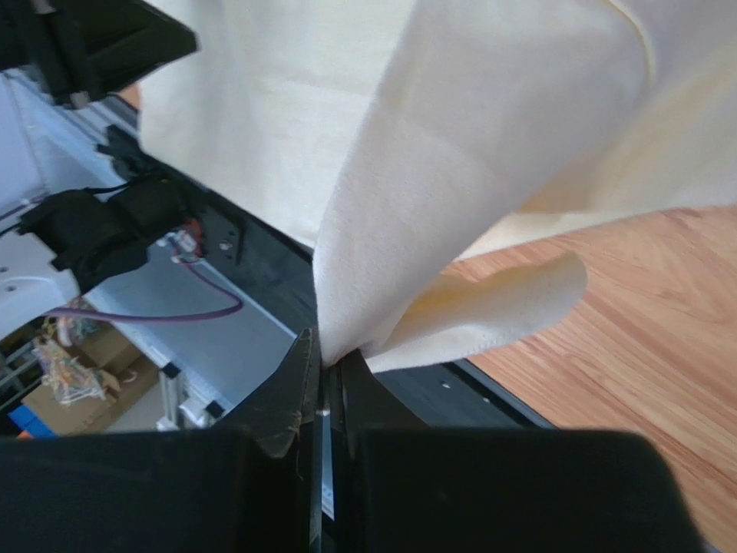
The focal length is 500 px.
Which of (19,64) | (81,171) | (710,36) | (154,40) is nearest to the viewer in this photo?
(710,36)

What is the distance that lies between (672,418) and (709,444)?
25mm

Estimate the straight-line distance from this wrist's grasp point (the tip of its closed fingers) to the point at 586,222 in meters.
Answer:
0.20

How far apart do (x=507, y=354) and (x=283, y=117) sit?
9.84 inches

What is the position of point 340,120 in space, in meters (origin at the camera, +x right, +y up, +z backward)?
(-0.020, 0.108, -0.342)

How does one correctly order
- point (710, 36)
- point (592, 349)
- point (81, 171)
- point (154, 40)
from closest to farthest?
point (710, 36), point (154, 40), point (592, 349), point (81, 171)

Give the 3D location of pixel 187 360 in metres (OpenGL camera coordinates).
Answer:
(-0.311, -0.144, -0.828)

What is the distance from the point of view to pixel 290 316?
1.765 ft

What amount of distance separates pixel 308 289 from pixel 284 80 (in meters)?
0.21

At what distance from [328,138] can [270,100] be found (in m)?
0.06

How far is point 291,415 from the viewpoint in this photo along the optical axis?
0.260 ft

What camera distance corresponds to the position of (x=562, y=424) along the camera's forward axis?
15.94 inches

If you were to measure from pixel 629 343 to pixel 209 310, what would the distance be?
503 mm

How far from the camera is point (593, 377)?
0.36 metres

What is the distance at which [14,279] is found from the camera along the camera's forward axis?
0.38 meters

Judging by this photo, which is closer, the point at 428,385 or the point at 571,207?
the point at 571,207

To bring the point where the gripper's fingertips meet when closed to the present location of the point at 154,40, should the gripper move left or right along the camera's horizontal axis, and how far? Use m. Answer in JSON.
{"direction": "left", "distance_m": 0.116}

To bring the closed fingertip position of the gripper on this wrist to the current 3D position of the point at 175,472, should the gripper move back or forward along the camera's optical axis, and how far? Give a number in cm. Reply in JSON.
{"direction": "back", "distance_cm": 11.7}

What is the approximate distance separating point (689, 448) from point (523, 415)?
11.5cm

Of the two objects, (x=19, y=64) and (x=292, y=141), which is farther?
(x=292, y=141)

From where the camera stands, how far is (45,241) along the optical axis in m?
0.41

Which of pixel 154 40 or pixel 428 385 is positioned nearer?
pixel 154 40

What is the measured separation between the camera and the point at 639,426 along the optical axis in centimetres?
36.1

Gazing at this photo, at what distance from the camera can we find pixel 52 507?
3.0 cm

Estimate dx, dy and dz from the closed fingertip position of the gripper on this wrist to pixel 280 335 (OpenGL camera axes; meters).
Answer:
(-0.092, -0.052, -0.428)

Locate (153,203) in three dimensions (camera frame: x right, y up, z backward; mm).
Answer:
(-216, 74, -481)

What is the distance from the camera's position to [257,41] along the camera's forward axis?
34.0 centimetres
